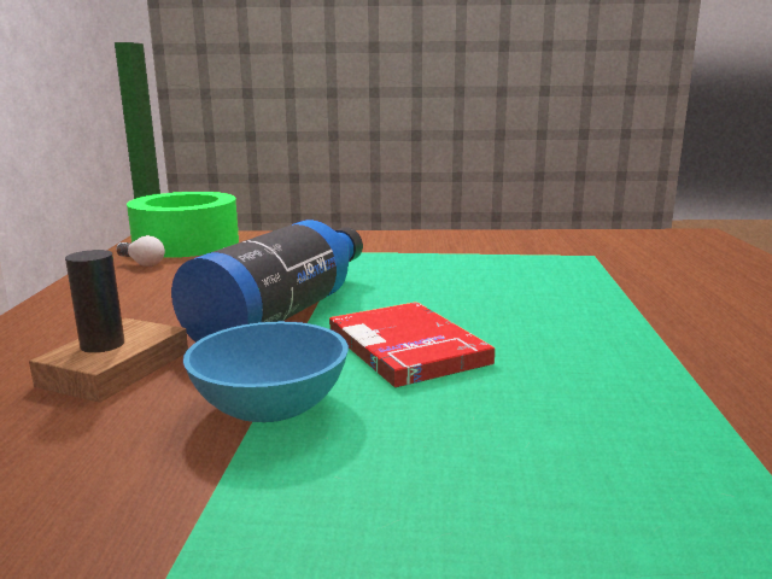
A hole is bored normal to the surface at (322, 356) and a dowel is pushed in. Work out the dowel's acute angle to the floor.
28°
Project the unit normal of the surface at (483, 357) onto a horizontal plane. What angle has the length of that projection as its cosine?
1°
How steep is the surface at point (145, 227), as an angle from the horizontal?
90°
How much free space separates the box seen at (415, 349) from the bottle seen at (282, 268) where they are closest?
2.5 centimeters
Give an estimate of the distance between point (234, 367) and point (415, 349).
11.0 centimeters
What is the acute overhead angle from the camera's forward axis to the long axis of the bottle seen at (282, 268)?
27°
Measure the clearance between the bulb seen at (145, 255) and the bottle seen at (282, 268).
15.1 centimeters
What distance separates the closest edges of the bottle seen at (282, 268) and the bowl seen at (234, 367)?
2.2 centimeters
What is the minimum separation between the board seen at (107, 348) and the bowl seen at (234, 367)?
5.2 centimeters
